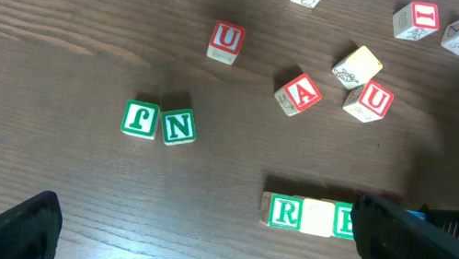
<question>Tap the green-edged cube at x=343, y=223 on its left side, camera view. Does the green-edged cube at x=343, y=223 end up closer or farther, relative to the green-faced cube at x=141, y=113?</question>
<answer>farther</answer>
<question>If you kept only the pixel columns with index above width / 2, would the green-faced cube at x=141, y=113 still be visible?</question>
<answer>no</answer>
